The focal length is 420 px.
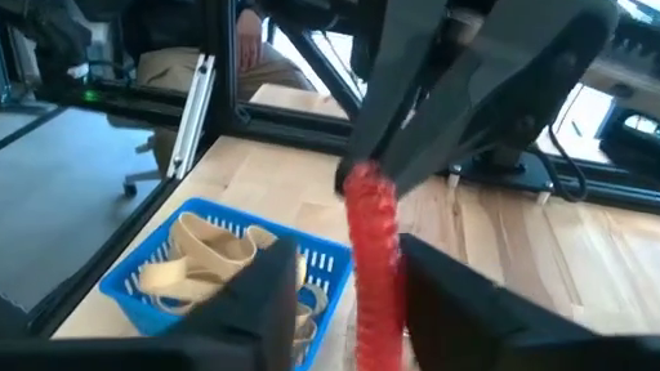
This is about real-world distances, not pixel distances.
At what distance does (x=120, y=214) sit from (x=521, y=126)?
1639 mm

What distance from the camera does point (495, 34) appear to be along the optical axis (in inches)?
4.57

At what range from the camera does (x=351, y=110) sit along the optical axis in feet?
1.727

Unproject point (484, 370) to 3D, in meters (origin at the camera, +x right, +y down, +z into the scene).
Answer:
(0.023, 0.028, 0.064)

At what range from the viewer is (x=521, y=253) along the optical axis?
1.429 ft

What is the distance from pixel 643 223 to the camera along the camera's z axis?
0.502 meters

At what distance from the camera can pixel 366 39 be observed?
14.5 cm

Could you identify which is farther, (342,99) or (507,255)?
(342,99)

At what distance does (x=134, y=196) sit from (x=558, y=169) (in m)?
1.528

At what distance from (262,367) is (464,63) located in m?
0.093

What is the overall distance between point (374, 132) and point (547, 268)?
385 mm

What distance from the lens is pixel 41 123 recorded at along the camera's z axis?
2002 millimetres

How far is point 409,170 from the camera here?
0.351 ft

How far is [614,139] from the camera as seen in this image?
0.155 metres

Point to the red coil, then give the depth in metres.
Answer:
[377, 286], 0.093 metres

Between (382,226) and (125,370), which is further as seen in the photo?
(382,226)

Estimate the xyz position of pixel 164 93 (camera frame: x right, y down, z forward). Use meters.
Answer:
(-0.240, -0.134, 0.593)

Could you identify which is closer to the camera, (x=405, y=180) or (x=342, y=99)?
(x=405, y=180)
